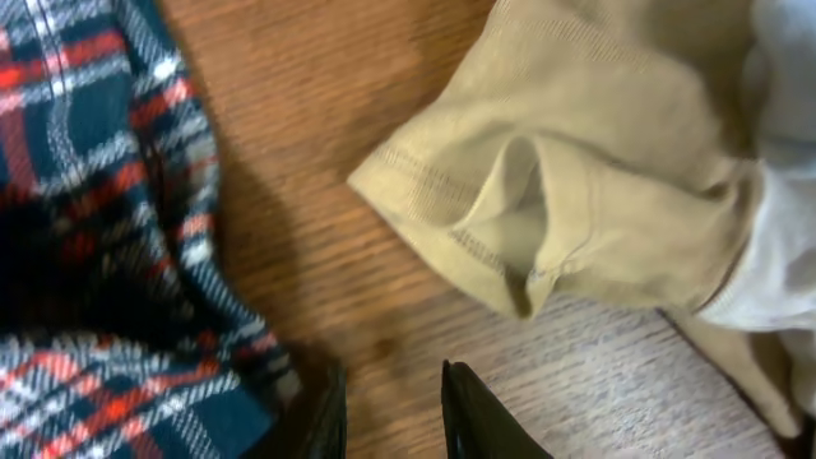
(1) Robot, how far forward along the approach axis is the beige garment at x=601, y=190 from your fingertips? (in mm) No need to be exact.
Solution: 10 millimetres.
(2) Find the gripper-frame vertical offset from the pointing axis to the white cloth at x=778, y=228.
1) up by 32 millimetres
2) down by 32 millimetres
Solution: 1)
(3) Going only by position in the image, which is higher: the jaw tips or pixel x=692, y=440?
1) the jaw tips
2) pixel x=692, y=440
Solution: 1)
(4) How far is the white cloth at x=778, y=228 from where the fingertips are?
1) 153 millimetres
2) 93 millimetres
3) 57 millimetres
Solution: 2)
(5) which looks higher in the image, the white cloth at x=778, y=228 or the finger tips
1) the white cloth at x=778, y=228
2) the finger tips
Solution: 1)
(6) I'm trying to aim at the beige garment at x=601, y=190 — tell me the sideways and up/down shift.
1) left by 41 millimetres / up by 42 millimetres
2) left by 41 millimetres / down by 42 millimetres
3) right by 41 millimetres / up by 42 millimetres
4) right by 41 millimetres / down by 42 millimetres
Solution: 3)
